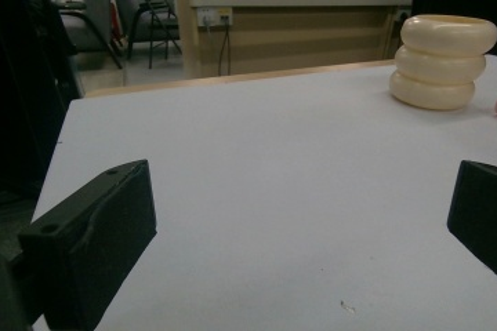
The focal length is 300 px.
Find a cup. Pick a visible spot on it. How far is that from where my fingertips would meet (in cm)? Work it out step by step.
Where the fingertips would meet: at (295, 170), depth ≈ 11.2 cm
Cup: at (445, 62), depth ≈ 34.0 cm
Forward = object depth − fingertip depth = 34.0 − 11.2 = 22.8 cm
Right of the fingertips ≈ 19.1 cm
Down from the fingertips ≈ -12.0 cm
Distance = √(forward² + right² + down²) = √(22.8² + 19.1² + (-12.0)²) = 32.1 cm
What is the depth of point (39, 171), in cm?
116.4
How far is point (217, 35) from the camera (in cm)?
151.8
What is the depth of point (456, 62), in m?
0.339
